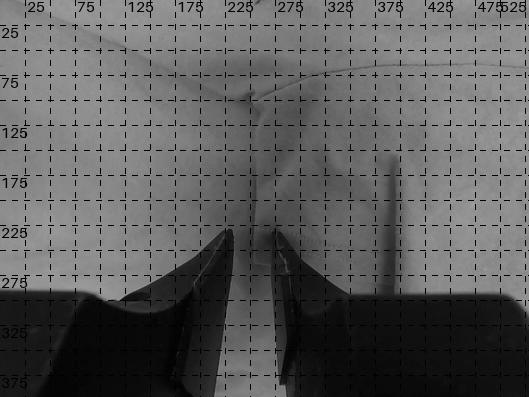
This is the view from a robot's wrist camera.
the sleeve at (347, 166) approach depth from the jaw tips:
0.8cm.
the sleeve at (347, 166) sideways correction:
Right by 3.8cm.
